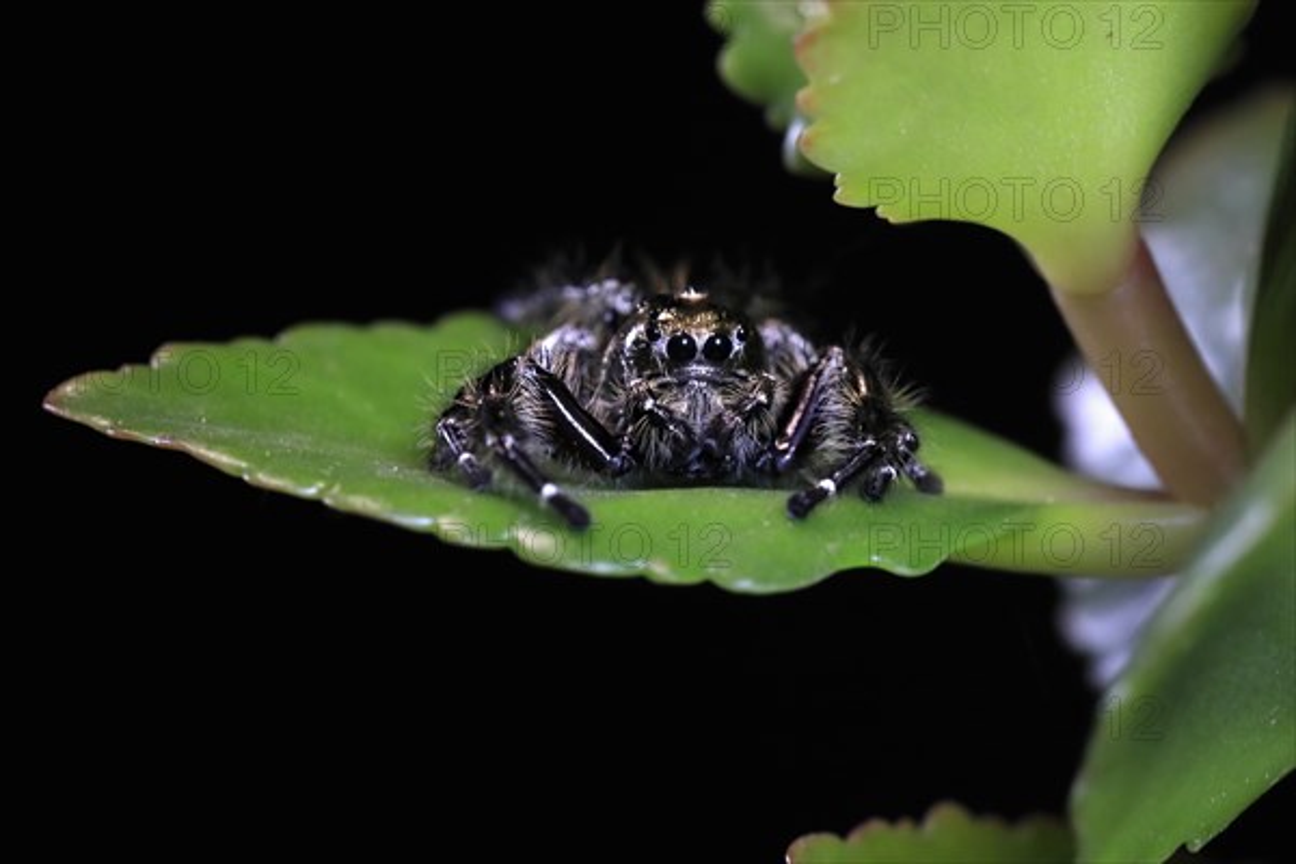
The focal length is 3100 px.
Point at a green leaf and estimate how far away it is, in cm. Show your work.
Pixel: (722, 538)
Endpoints: (57, 392), (1180, 556)
Span in pixels = √((1180 - 57)² + (556 - 392)²) = 1135 px
Real span ≈ 4.0 cm
Depth = focal length × real span / span in pixels = 3100 × 4.0 / 1135 = 10.9 cm
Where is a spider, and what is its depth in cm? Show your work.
Pixel: (675, 405)
Endpoints: (459, 392), (903, 417)
Span in pixels = √((903 - 459)² + (417 - 392)²) = 445 px
Real span ≈ 1.7 cm
Depth = focal length × real span / span in pixels = 3100 × 1.7 / 445 = 11.8 cm
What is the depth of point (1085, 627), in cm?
13.3
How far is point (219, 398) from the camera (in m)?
0.111
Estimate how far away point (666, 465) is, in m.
0.115
